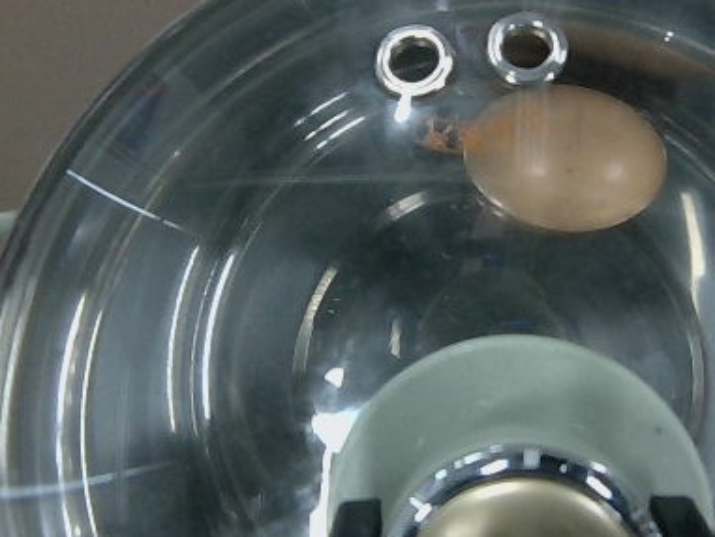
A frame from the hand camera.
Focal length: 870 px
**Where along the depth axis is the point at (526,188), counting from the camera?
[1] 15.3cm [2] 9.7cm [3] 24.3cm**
3

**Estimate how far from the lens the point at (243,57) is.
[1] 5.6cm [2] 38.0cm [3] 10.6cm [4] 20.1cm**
4

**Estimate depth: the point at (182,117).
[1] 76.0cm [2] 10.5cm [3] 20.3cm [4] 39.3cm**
3

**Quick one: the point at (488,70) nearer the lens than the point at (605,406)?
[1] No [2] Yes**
1

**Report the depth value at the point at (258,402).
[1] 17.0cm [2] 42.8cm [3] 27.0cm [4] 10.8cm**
3

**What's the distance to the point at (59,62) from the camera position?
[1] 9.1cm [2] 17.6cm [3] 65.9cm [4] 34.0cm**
4

